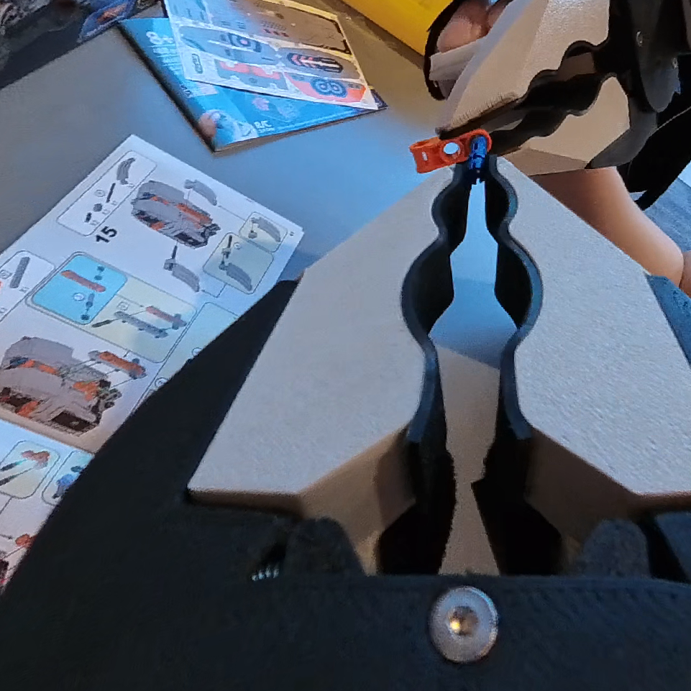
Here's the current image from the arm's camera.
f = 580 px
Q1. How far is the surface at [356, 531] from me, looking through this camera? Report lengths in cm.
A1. The surface at [356, 531] sits about 8 centimeters away.

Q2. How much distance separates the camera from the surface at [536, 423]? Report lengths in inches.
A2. Around 3 inches.

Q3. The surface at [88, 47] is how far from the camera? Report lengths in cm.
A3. 42 centimeters or so.

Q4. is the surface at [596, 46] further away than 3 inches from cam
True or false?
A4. True

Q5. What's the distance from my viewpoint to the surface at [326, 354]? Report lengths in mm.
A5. Estimated at 87 millimeters.

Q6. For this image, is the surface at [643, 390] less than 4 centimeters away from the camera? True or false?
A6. False

